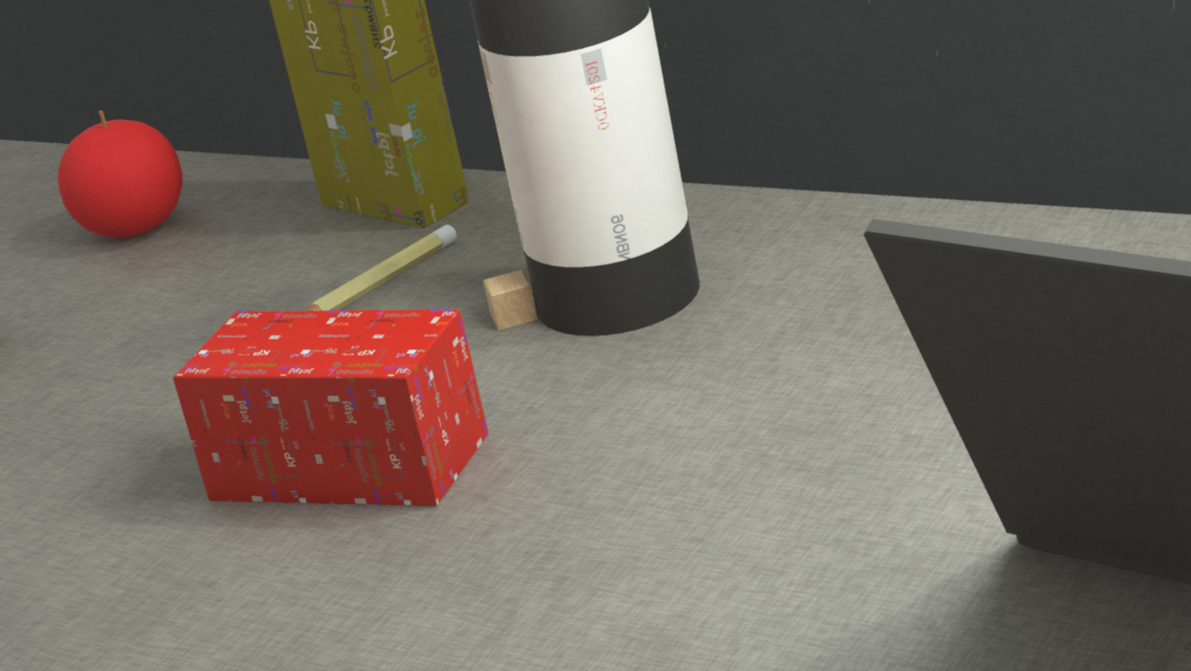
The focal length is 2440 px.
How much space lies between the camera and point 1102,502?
0.950 metres

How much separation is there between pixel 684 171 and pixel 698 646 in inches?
27.86

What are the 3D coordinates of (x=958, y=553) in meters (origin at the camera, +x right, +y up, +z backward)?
(0.151, -0.090, -1.015)

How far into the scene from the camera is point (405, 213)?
1.429 meters

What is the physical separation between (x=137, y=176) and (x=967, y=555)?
64.5 centimetres

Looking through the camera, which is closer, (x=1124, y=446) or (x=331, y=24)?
(x=1124, y=446)

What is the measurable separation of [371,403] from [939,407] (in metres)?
0.262

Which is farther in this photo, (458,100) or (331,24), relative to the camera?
(458,100)

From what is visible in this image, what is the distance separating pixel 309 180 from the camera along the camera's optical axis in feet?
5.002

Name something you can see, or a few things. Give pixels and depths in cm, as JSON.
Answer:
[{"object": "block", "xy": [510, 300], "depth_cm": 127.7}]

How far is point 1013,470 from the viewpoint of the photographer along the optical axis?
966 millimetres

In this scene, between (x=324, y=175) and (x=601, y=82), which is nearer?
(x=601, y=82)

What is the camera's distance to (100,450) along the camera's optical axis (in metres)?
1.245

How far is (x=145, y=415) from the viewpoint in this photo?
1272 mm

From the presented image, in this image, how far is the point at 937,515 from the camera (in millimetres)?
1044

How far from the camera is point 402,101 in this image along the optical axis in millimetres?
1393

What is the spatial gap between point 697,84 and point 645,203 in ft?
1.310

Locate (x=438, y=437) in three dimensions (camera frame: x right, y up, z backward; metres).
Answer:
(-0.073, -0.047, -1.131)
